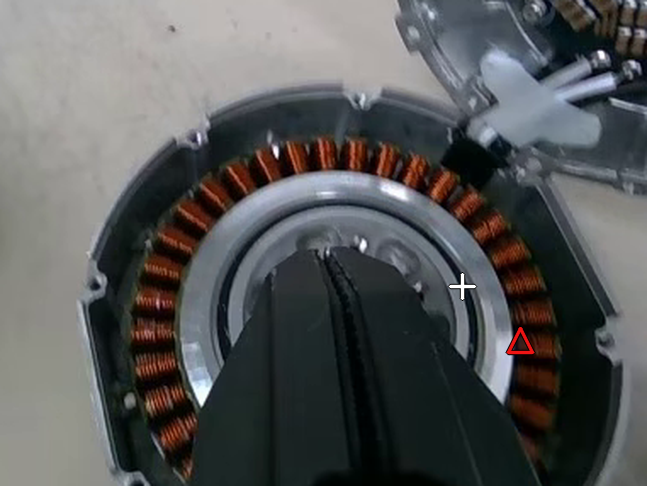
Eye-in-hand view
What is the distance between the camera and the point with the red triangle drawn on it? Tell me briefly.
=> 128 millimetres or so.
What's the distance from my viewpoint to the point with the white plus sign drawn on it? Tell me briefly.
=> 128 millimetres.
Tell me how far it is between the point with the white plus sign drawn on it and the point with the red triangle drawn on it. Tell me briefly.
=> roughly 14 millimetres
